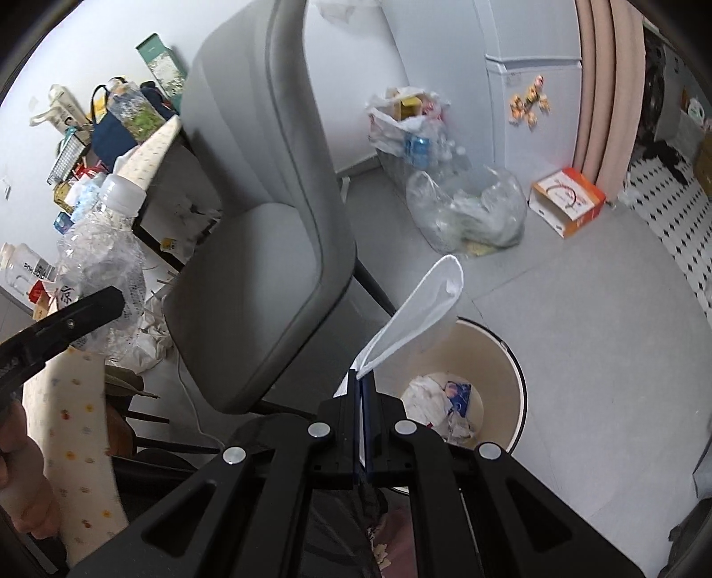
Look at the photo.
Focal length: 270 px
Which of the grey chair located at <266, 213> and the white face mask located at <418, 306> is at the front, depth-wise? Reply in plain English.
Going with the white face mask.
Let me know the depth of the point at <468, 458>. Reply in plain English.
Close to 69 mm.
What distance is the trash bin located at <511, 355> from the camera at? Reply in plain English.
Its depth is about 301 mm.
